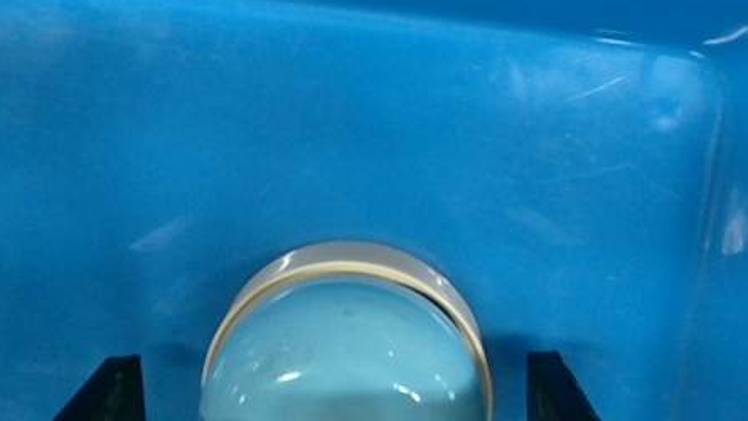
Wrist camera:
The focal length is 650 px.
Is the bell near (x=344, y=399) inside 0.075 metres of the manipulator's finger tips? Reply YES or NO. YES
